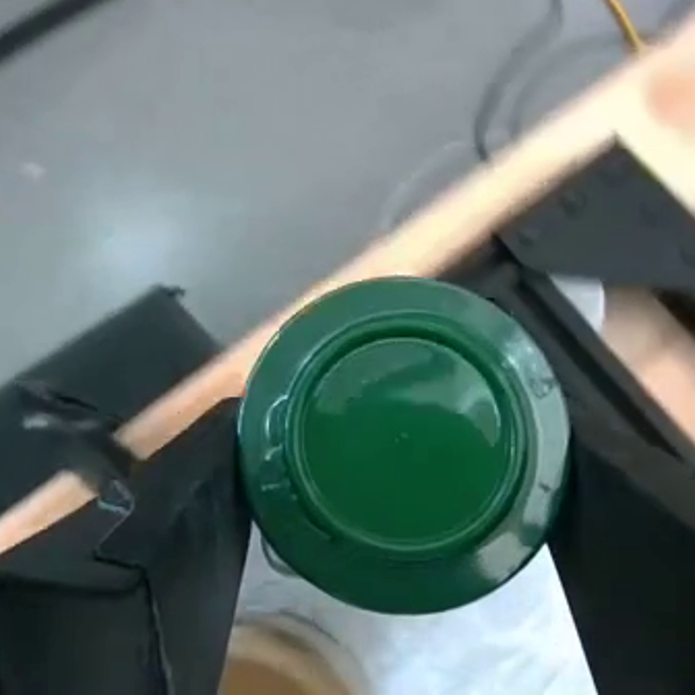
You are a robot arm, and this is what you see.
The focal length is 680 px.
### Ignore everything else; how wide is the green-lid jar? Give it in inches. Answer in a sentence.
The real-world width of the green-lid jar is close to 1.7 inches.

